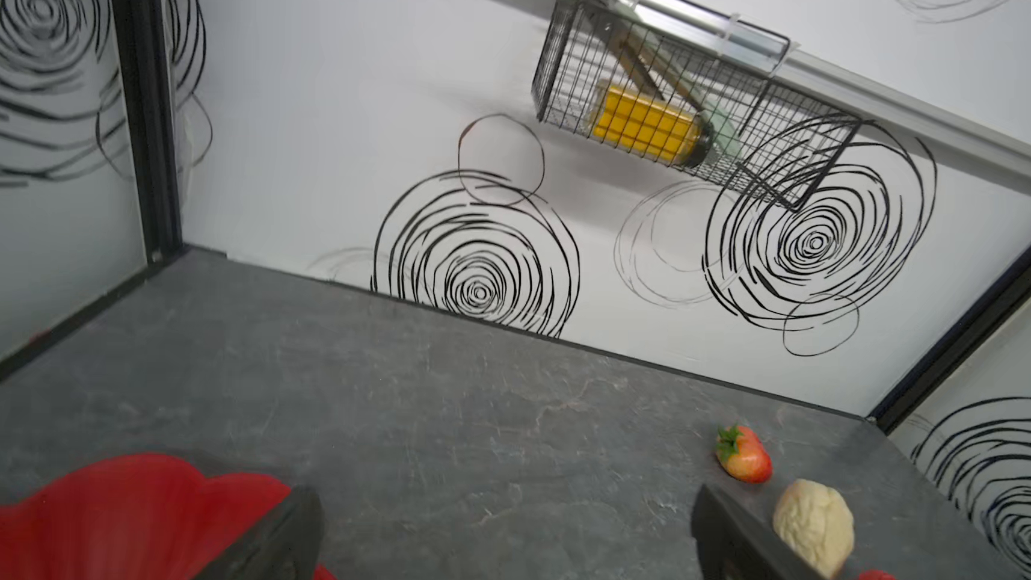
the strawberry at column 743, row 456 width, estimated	5.2 cm
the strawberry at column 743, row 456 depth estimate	47.2 cm
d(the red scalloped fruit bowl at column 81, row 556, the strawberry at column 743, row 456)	58.4 cm
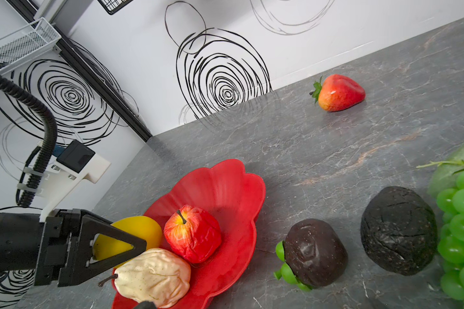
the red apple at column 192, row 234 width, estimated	7.2 cm
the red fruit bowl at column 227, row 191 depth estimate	36.2 cm
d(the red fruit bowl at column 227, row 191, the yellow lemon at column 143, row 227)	13.3 cm
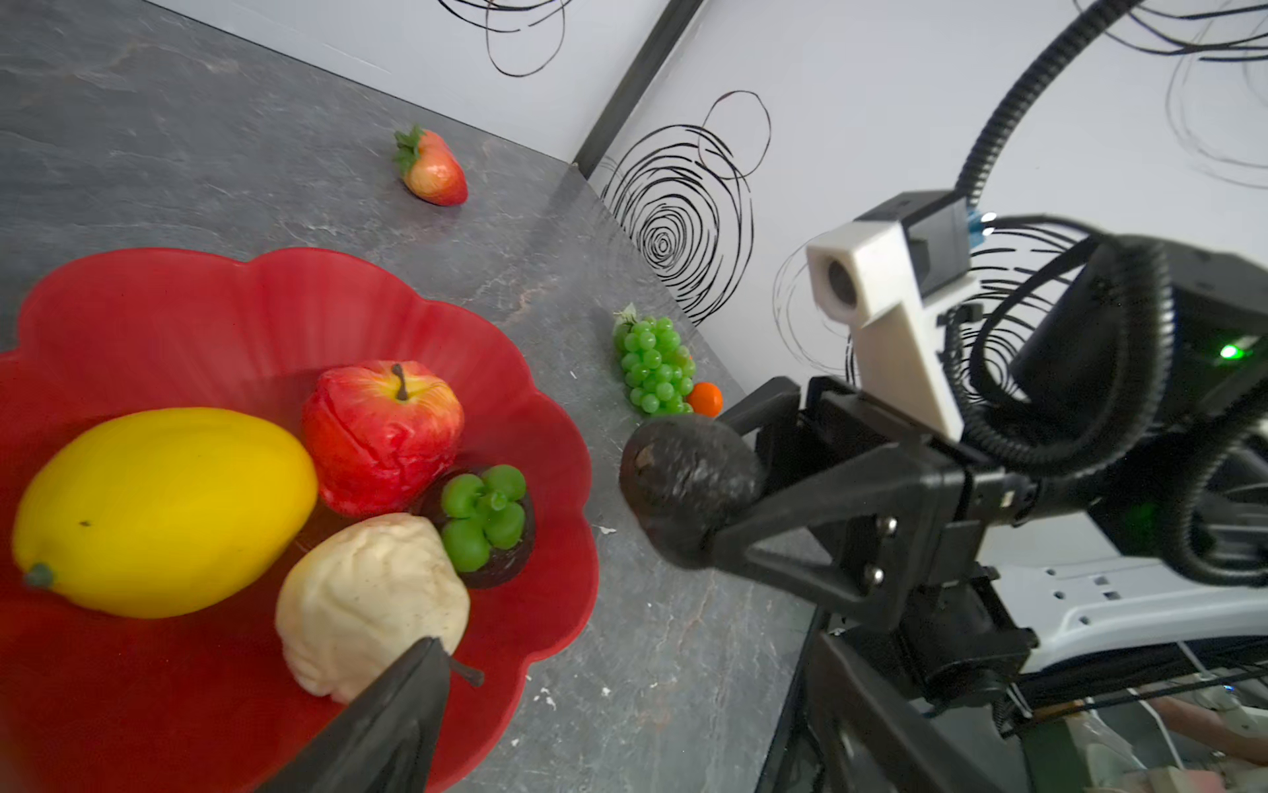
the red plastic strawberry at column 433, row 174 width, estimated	4.9 cm
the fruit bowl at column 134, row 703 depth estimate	13.5 cm
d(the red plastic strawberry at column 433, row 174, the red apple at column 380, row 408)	29.7 cm
